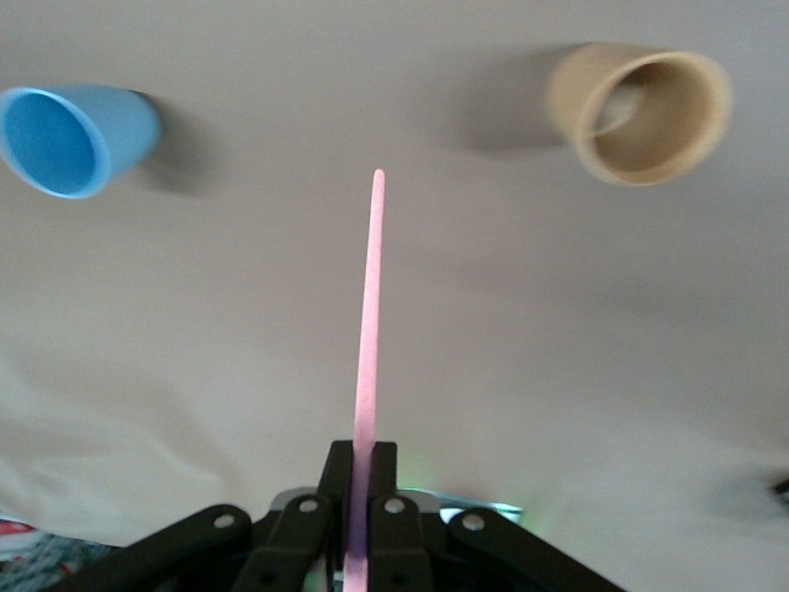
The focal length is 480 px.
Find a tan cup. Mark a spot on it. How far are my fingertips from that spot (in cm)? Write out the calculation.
Where the fingertips would meet: pixel (366, 471), depth ≈ 16.4 cm
Tan cup: pixel (642, 111), depth ≈ 38.3 cm
Forward = object depth − fingertip depth = 38.3 − 16.4 = 21.9 cm
Right of the fingertips ≈ 20.9 cm
Down from the fingertips ≈ -21.1 cm
Straight-line distance = √(forward² + right² + down²) = √(21.9² + 20.9² + (-21.1)²) = 36.9 cm
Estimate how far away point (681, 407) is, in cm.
56.3
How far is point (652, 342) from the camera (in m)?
0.52
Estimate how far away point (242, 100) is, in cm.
42.1
